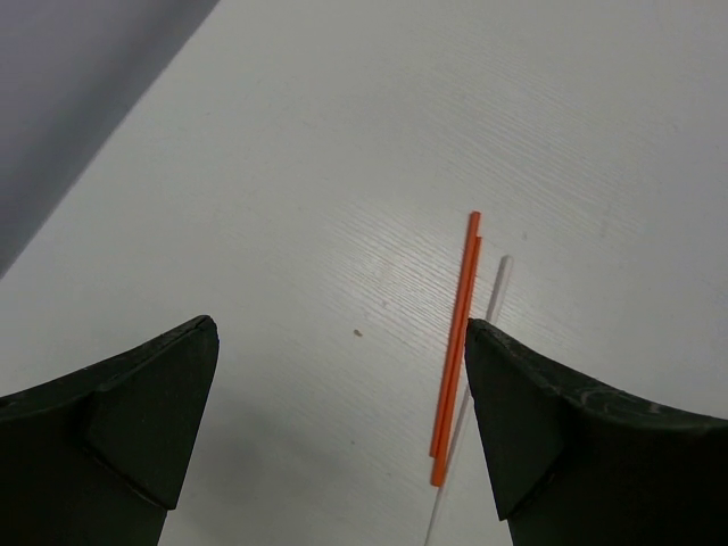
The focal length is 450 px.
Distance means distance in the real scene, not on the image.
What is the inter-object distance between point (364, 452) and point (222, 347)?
13.0 cm

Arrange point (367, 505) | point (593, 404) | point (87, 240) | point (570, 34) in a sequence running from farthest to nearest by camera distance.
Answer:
point (570, 34)
point (87, 240)
point (367, 505)
point (593, 404)

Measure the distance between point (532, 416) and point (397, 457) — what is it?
0.255 m

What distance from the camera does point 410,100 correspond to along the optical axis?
36.8cm

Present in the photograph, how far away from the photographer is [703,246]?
1.162 feet

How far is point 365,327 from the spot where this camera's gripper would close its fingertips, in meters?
0.190

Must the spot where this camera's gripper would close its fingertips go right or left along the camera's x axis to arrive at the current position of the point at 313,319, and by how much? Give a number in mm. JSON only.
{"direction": "left", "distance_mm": 26}

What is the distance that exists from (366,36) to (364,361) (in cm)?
27.0

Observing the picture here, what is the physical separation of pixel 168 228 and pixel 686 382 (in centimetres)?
41.6

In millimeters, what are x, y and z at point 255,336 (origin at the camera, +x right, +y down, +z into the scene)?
(-75, 44, 336)

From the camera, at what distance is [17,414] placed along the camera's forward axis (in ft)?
0.222

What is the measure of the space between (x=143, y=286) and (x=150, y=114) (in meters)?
0.142

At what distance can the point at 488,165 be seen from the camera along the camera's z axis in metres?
0.361

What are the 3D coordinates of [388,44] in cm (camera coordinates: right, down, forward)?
(2.8, -19.7, 37.6)

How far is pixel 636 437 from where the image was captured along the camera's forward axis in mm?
56

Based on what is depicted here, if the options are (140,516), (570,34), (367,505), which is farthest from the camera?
(570,34)

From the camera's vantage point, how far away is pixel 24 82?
31.6 centimetres

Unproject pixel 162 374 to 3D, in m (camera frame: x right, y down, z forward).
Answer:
(-0.047, 0.024, 0.108)

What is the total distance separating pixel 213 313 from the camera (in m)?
0.338

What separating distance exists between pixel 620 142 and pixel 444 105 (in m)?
0.150

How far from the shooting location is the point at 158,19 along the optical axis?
38.0cm

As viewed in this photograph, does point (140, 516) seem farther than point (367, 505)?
No

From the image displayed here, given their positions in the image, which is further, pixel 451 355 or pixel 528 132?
pixel 528 132

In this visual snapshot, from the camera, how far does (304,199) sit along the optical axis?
35.3 cm

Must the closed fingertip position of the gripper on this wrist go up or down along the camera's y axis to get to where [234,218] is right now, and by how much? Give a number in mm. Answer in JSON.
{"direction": "up", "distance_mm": 62}

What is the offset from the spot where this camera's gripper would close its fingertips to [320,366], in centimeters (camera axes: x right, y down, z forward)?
(-2.1, 5.0, 18.4)

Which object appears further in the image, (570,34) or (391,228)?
(570,34)
